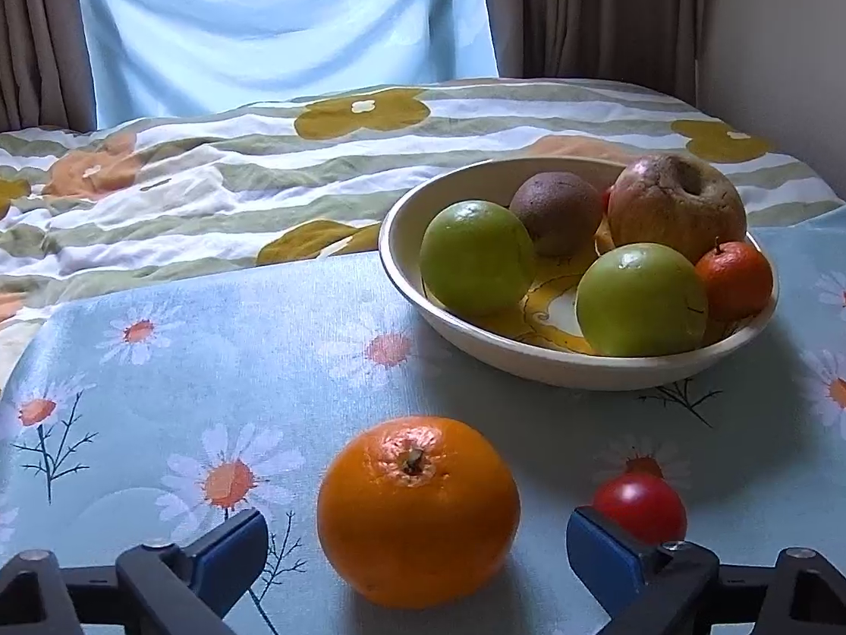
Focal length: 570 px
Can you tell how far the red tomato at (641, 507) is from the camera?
16.7 cm
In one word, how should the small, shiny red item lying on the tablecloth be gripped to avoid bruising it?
Gently
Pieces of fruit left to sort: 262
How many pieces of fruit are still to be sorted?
262 pieces of fruit
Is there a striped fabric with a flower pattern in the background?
Yes, a striped fabric with a flower pattern is visible in the background.
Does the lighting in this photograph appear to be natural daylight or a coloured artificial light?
Natural daylight
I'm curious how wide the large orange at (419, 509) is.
6.0 cm
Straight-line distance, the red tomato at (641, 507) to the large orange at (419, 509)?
7.2 cm
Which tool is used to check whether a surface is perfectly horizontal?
A spirit level
